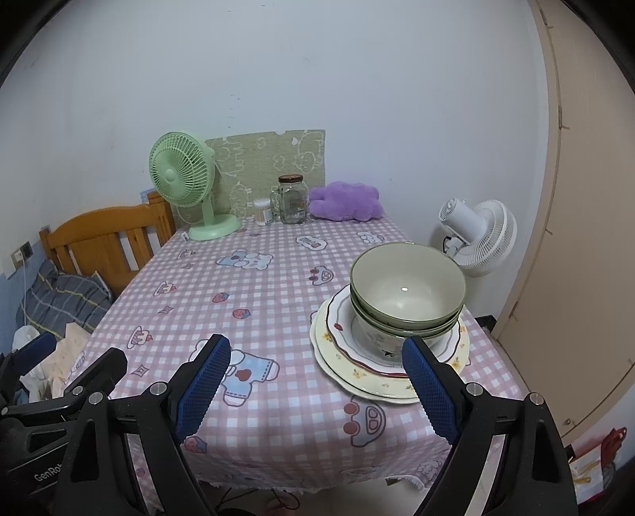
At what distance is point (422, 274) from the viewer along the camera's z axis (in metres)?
0.277

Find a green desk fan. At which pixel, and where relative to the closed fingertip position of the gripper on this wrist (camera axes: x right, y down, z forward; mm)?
(186, 186), offset (-327, -254, 404)

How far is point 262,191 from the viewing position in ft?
2.537

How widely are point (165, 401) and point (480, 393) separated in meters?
0.111

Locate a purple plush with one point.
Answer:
(345, 201)

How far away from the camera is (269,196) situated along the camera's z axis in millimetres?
785

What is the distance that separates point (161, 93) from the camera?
53.5 cm

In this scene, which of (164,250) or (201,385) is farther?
(164,250)

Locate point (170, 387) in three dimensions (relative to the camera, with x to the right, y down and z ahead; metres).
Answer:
(-0.052, 0.041, 0.069)

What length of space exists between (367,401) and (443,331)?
4.79 inches

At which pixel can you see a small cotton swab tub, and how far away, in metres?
(263,212), 0.701 metres

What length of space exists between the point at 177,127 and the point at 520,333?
71.37 inches

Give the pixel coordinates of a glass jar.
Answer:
[292,201]

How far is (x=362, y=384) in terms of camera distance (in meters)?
0.233

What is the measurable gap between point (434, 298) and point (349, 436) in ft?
0.597

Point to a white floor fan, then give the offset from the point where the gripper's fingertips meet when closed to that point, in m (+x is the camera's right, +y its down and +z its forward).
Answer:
(478,234), offset (0.535, -0.160, 0.535)

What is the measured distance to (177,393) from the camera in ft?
0.220

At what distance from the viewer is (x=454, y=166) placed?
2.465 ft

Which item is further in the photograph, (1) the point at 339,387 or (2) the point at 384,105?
(2) the point at 384,105

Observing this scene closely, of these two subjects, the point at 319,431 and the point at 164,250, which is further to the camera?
the point at 164,250

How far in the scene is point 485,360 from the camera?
0.912 feet

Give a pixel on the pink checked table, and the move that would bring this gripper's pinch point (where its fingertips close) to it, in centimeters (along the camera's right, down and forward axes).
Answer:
[257,302], offset (-10.1, 1.7, 28.7)

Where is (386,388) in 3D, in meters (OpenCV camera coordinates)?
(0.073, 0.120, 0.225)
